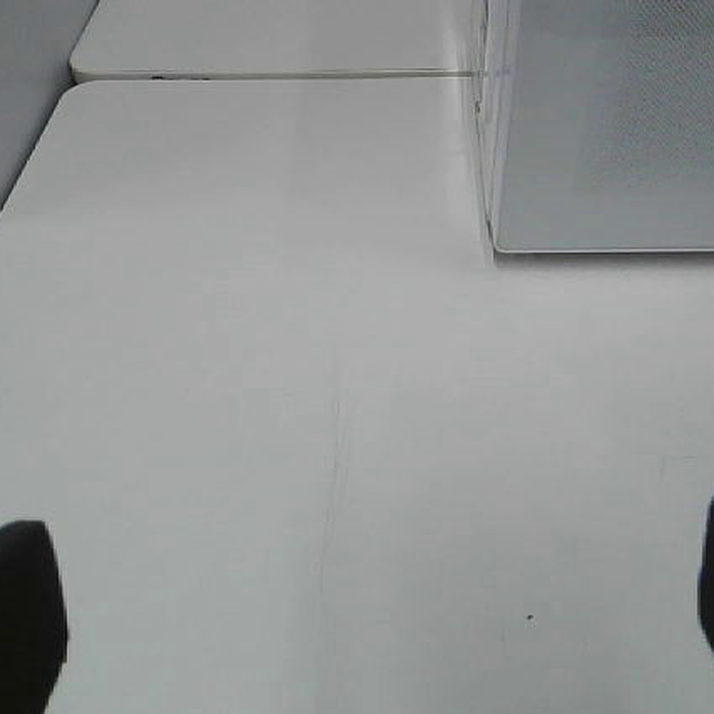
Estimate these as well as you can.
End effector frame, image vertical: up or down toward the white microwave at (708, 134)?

Up

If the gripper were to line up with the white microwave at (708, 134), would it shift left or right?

Right

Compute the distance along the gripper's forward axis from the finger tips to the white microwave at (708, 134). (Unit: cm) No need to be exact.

About 38 centimetres

